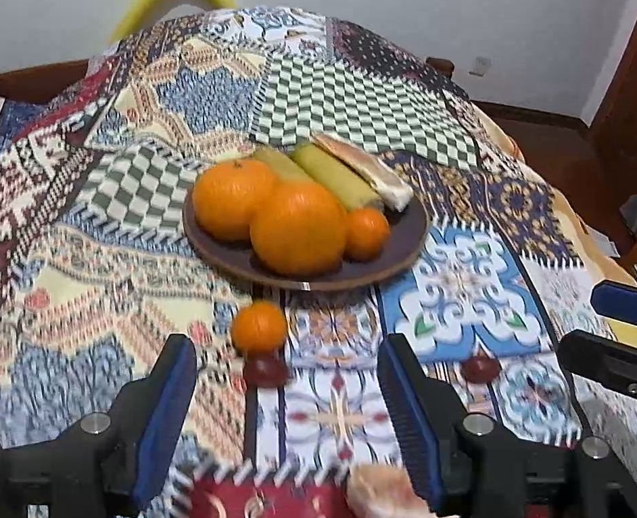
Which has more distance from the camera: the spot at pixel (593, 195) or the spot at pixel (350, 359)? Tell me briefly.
Probably the spot at pixel (593, 195).
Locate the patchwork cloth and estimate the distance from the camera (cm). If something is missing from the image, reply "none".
(17, 209), 26.9 centimetres
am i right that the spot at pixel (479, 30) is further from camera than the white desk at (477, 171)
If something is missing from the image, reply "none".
none
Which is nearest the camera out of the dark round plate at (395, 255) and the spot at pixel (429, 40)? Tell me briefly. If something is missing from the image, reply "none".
I'd say the dark round plate at (395, 255).
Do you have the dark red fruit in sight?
yes
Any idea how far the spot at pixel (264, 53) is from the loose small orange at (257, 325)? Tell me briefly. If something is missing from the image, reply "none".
42.3 centimetres
